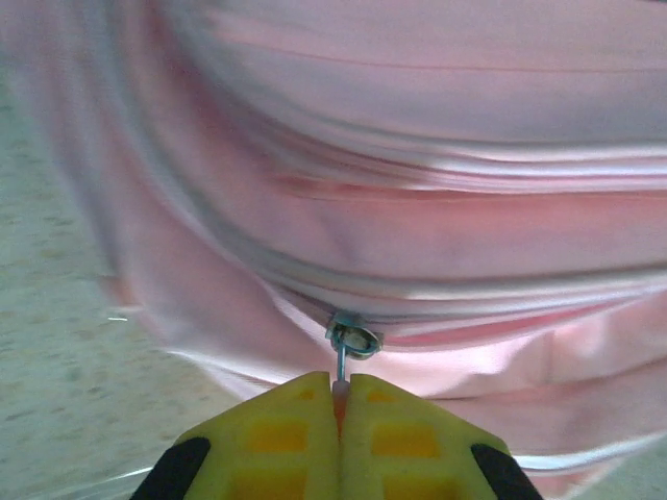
Measured from the camera, the point at (29, 78) is 15.6 centimeters away.
Of the point at (285, 410) and the point at (122, 416), the one nearer the lens is the point at (285, 410).
Given the point at (348, 388) and the point at (194, 249), the farther one from the lens is the point at (194, 249).
The estimated depth of the point at (157, 241) from the camera is 15.9 centimeters.
